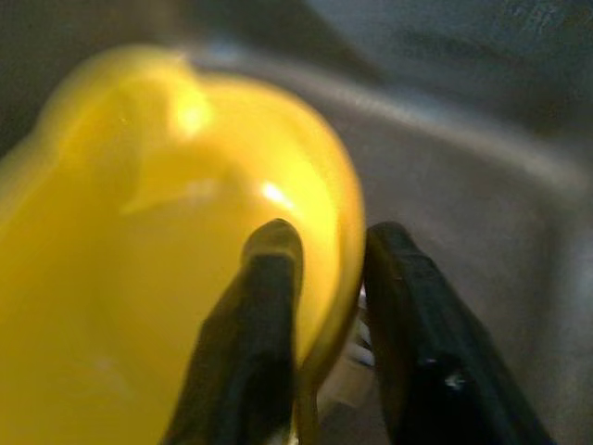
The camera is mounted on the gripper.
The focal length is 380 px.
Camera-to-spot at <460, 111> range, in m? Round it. Somewhere near 0.26 metres.
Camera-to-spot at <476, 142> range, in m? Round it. Somewhere near 0.27 metres.
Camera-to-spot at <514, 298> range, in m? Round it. Somewhere near 0.23 metres.
